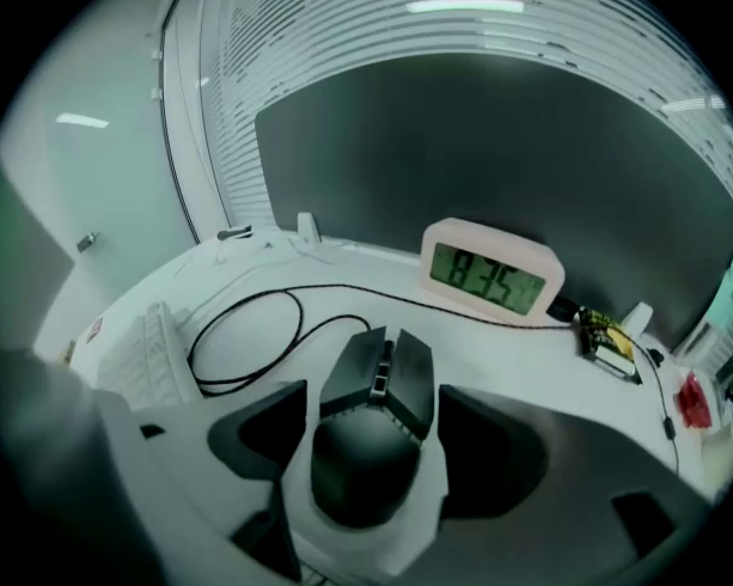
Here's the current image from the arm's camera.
Find the clock and give the pixel. x=490, y=276
What's the front-to-back distance from the spot at x=504, y=229 to the spot at x=366, y=200, relative to the camera? Say it as you would aloud. Seven centimetres
Give the depth of the white bench at x=283, y=269 relative to the camera. Say it as you would aloud. Twenty-five centimetres
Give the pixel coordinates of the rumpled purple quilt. Not in frame
